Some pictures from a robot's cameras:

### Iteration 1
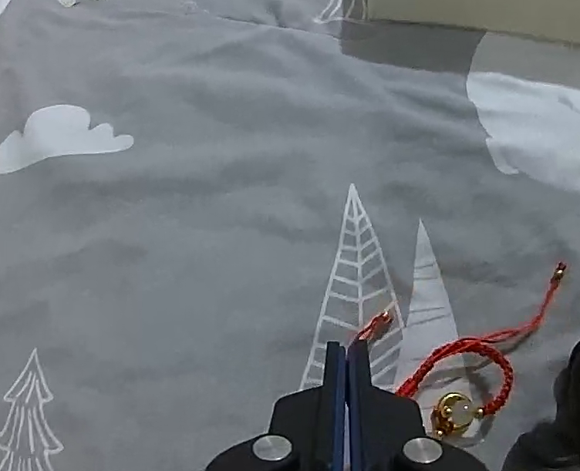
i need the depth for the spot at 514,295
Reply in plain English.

The picture puts the spot at 514,295 at a depth of 15.7cm.

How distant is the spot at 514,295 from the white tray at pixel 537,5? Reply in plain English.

The vector from the white tray at pixel 537,5 to the spot at 514,295 has a length of 14.6cm.

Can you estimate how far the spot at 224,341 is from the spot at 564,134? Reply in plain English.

Taking depth into account, the spot at 564,134 and the spot at 224,341 are 16.9cm apart.

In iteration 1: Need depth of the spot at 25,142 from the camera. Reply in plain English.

The z-distance from the camera to the spot at 25,142 is 20.4cm.


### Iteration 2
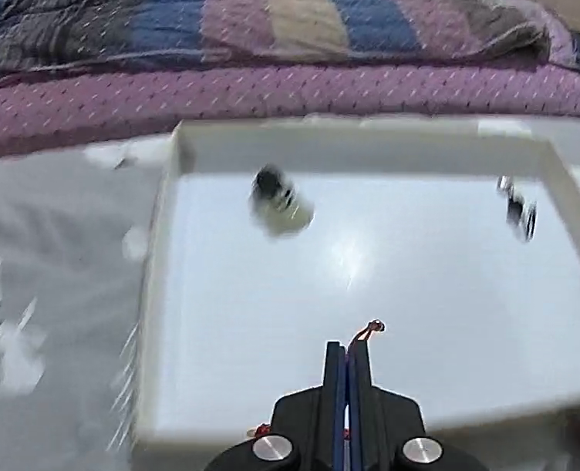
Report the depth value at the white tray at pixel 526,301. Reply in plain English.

The distance between the lens and the white tray at pixel 526,301 is 30.9cm.


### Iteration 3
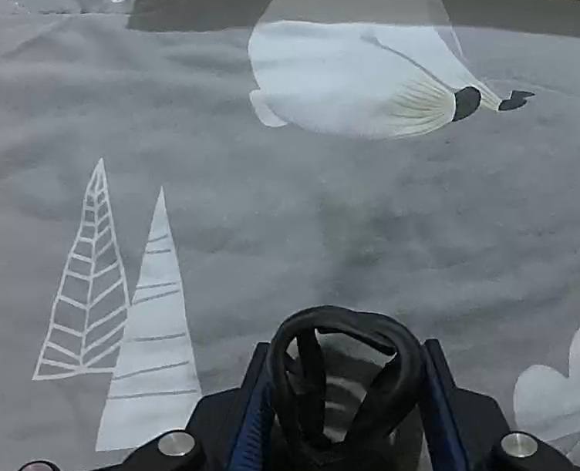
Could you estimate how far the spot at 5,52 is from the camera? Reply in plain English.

From the viewpoint of this photo, the spot at 5,52 is 20.1cm away.

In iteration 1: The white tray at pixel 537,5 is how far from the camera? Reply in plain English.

Relative to the camera, the white tray at pixel 537,5 sits at a depth of 19.2cm.

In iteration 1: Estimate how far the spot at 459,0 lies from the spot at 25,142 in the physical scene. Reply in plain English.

The real-world distance between the spot at 25,142 and the spot at 459,0 is approximately 22.0cm.


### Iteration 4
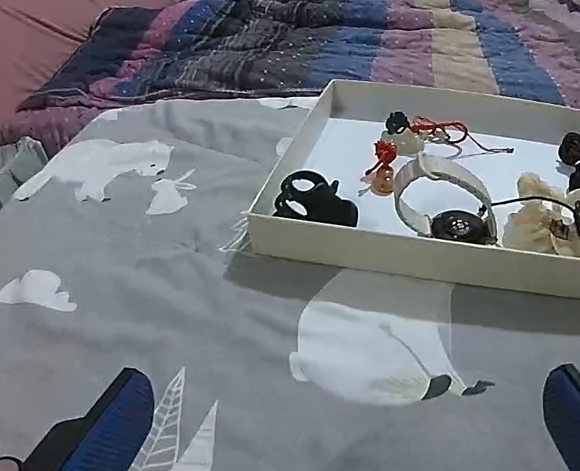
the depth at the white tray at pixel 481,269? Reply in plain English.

The distance from the camera to the white tray at pixel 481,269 is 27.2cm.

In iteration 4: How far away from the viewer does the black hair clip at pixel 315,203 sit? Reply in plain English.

Measured from the camera, the black hair clip at pixel 315,203 is 31.7cm away.

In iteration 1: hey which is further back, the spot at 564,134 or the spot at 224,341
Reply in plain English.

Of the spot at 564,134 and the spot at 224,341, the one sitting further away is the spot at 564,134.

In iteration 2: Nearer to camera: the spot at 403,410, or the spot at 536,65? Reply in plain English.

Comparing the spot at 403,410 with the spot at 536,65, the nearer to the camera is the spot at 403,410.

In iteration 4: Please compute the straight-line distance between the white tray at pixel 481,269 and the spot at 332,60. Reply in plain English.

The white tray at pixel 481,269 and the spot at 332,60 are 110.2cm apart.

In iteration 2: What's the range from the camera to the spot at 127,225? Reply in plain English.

The estimated depth of the spot at 127,225 from the camera is 33.2cm.

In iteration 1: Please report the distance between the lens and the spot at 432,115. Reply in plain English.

In camera coordinates, the spot at 432,115 has a depth of 19.4cm.

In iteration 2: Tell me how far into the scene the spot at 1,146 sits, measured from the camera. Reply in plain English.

Looking through the camera, the spot at 1,146 is about 88.0cm away.

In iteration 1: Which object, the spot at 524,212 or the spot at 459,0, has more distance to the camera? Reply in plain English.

Between the spot at 524,212 and the spot at 459,0, the greater distance from the camera belongs to the spot at 459,0.

